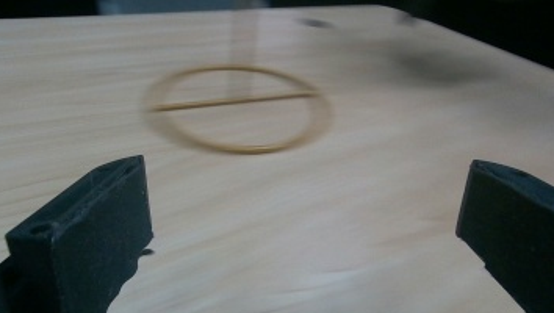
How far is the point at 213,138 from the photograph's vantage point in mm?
266

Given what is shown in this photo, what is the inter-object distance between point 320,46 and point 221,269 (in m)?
0.377

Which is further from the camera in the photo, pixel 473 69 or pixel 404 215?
pixel 473 69

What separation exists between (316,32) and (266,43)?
0.107 metres

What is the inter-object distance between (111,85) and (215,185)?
0.174 m

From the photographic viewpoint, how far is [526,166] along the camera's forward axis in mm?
285

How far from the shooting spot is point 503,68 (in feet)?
1.598

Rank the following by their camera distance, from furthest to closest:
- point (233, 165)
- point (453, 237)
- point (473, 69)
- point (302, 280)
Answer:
point (473, 69), point (233, 165), point (453, 237), point (302, 280)

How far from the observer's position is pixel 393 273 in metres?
0.184

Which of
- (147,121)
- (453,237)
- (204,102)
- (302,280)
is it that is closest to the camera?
(302,280)

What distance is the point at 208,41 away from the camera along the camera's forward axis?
17.35 inches

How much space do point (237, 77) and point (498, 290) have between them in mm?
287

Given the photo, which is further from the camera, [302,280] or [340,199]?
[340,199]

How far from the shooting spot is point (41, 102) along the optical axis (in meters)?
0.283

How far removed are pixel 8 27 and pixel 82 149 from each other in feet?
0.968

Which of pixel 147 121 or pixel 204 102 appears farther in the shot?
pixel 204 102

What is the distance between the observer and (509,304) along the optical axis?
0.579ft

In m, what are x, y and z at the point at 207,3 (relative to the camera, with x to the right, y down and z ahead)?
(-0.364, -0.798, 1.768)

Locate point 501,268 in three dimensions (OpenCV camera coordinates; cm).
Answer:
(5.3, 2.6, 8.0)

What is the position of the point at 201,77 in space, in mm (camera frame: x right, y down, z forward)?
(-79, -82, 351)

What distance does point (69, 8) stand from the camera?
141.6cm

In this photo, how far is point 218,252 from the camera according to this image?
182mm

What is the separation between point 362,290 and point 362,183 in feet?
0.283
